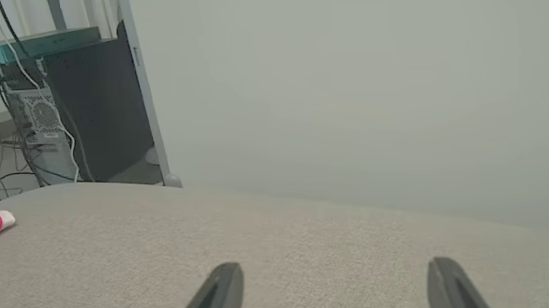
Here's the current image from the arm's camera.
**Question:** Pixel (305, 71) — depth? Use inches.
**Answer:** 32.1 inches.

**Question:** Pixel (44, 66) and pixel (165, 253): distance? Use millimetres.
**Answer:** 1351 millimetres.

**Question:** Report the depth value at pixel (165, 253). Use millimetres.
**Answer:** 427 millimetres.

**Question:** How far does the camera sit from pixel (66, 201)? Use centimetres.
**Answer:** 60.7 centimetres.

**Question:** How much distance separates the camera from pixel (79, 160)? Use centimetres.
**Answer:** 171.9 centimetres.

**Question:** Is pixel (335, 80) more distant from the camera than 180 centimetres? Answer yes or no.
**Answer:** No.

